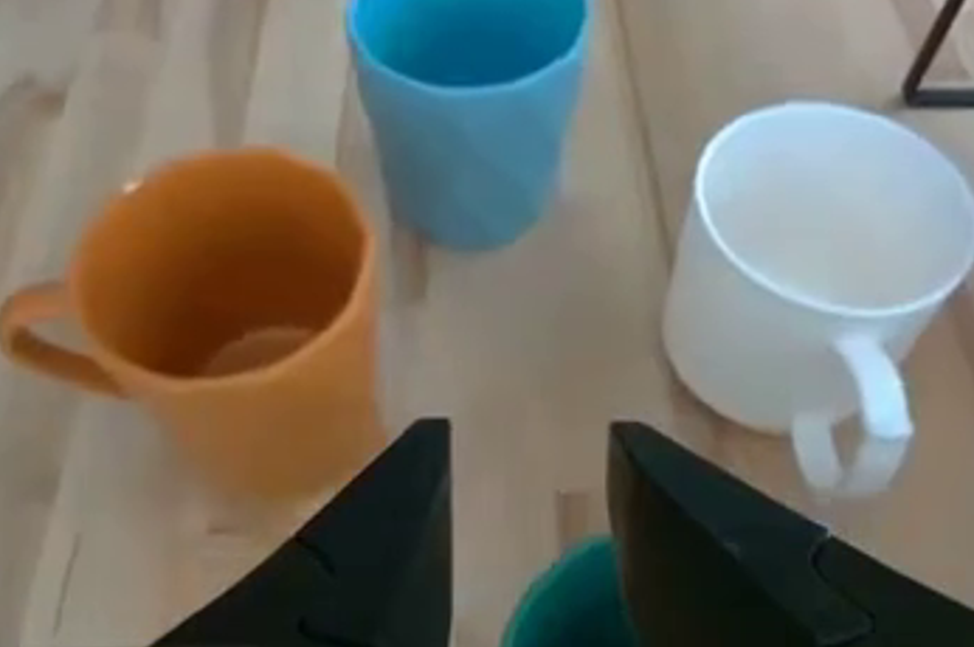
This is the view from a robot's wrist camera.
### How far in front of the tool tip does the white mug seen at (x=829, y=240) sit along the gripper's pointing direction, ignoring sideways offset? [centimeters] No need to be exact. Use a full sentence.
The remaining forward travel before the fingers are even with the white mug seen at (x=829, y=240) is 21 cm.

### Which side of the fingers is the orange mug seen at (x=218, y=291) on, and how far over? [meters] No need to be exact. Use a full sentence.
The lateral move that lines the hand up with the orange mug seen at (x=218, y=291) is 0.10 m to the left.

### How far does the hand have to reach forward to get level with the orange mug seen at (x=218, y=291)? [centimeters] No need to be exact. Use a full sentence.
The forward distance from the fingertips along the gripper's pointing direction to the orange mug seen at (x=218, y=291) is 20 cm.

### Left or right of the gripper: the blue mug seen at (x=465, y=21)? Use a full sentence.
Relative to my fingers, the blue mug seen at (x=465, y=21) is on my left.

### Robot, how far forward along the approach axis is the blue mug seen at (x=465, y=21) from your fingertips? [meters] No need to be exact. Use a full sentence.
The remaining forward travel before the fingers are even with the blue mug seen at (x=465, y=21) is 0.28 m.

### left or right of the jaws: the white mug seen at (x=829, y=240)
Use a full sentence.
Relative to the end effector, the white mug seen at (x=829, y=240) falls on the right.

